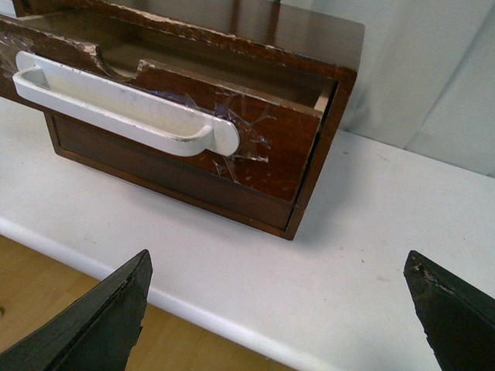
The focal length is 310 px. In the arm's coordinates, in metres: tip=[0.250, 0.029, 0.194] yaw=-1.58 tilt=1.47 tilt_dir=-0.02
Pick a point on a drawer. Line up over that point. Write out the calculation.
Drawer: at (271, 131)
Where the gripper would land: below the image
Gap right in the image ≈ 0.010 m
Gap up in the image ≈ 0.135 m
Image right, in the arm's axes = (cos(yaw), sin(yaw)) = (cos(-1.58), sin(-1.58)) = (-0.009, -1.000)
Image up, in the arm's axes = (-sin(yaw), cos(yaw)) = (1.000, -0.009)
Move = gap right * image right + gap up * image up = 0.010 * (-0.009, -1.000) + 0.135 * (1.000, -0.009) = (0.135, -0.011) m
Goal = tip + move = (0.250, 0.029) + (0.135, -0.011) = (0.385, 0.018) m
Length of the move = sqrt(0.135^2 + (-0.011)^2) = 0.135 m
Lined up before moving (within 0.02 m)? 0.135 >= 0.02, so no
